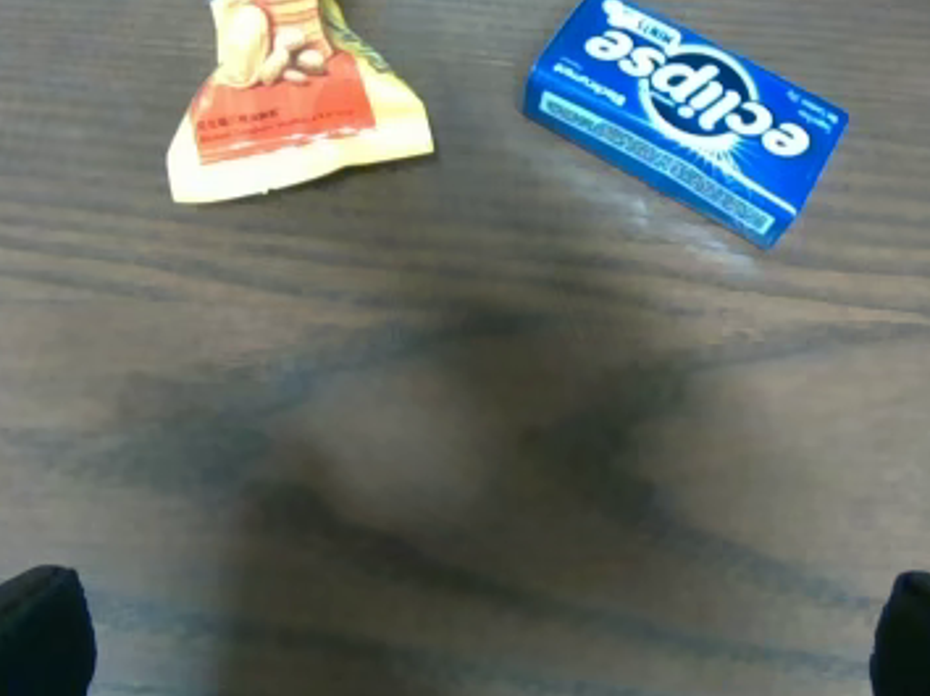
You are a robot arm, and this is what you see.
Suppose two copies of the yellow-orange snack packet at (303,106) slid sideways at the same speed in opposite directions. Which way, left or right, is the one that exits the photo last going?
right

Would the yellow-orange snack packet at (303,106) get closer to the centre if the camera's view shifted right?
no

